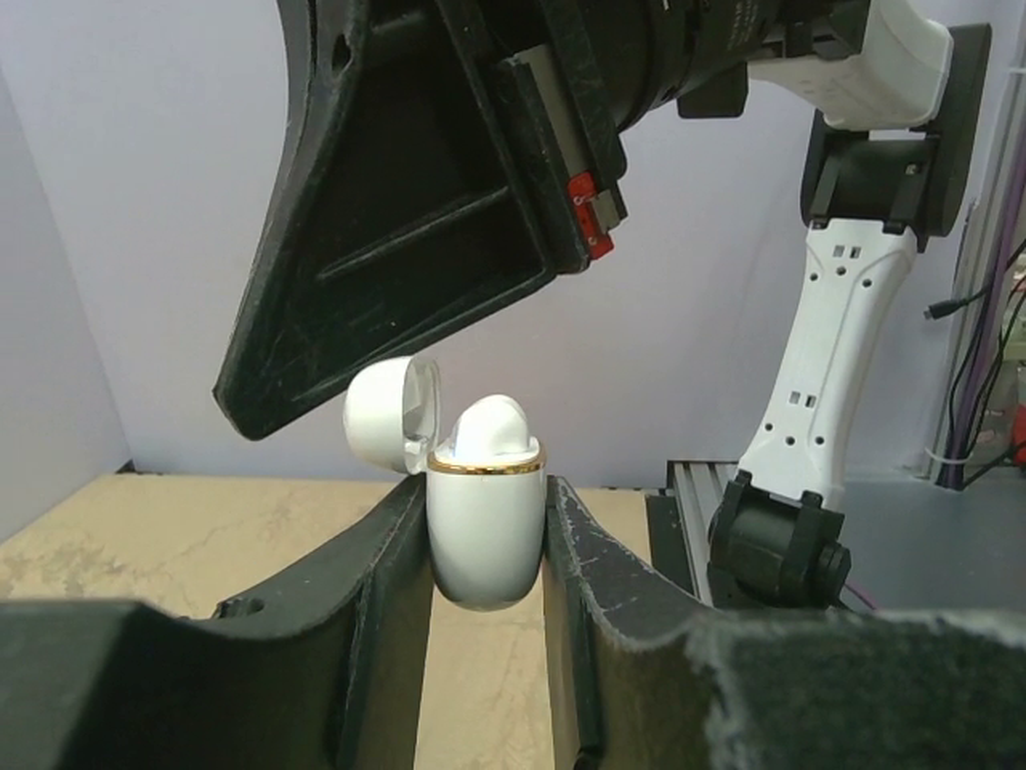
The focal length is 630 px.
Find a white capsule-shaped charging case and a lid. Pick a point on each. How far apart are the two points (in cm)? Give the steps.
White capsule-shaped charging case: at (486, 472), depth ≈ 11.2 cm
Lid: at (393, 400), depth ≈ 11.0 cm
Gap across the image ≈ 2.1 cm
Depth gap = 11.2 - 11.0 = 0.2 cm
Total distance = √(gap across the image² + depth gap²) = √(2.1² + 0.2²) = 2.1 cm
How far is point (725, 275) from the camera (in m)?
0.665
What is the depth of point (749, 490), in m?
0.437
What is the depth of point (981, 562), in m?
0.567
